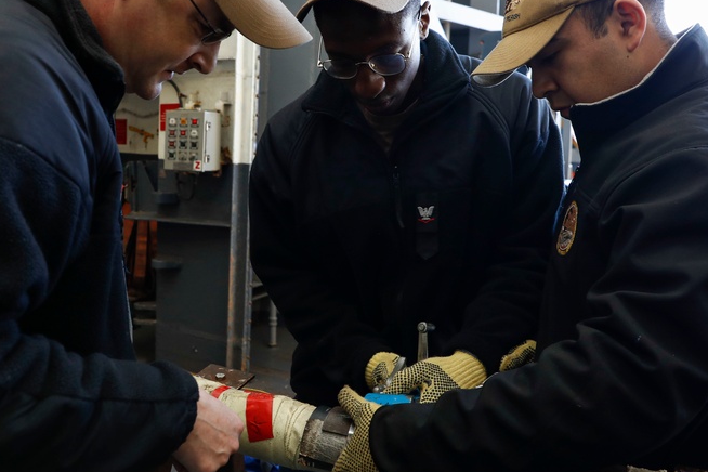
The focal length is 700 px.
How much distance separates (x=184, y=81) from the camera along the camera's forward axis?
4.05 meters

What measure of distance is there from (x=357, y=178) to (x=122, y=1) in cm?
72

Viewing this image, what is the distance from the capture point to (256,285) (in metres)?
4.25

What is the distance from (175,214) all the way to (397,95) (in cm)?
284

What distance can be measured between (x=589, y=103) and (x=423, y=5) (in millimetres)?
470

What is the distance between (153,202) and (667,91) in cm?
357

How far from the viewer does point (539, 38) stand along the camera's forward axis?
120cm

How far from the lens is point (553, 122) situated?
165cm

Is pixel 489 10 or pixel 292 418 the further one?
pixel 489 10

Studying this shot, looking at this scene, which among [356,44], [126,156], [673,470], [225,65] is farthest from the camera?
[126,156]

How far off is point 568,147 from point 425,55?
3159 millimetres

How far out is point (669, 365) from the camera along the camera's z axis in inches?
37.8

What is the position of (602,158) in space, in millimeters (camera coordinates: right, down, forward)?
(397, -125, 1181)

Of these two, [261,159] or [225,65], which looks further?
[225,65]

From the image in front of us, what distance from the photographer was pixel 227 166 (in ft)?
12.8

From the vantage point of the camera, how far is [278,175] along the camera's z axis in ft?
5.23

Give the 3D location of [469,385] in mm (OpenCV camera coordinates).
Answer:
(215, 283, 1365)

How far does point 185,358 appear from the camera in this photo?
4.17 meters

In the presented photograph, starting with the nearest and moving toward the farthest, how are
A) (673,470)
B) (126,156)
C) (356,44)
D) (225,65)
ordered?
(673,470) < (356,44) < (225,65) < (126,156)

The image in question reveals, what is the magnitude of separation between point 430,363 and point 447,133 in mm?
484

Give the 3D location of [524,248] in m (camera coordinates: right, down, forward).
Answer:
(0.35, 0.03, 1.52)

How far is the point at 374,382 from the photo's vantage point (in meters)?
1.44

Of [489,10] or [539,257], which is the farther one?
[489,10]
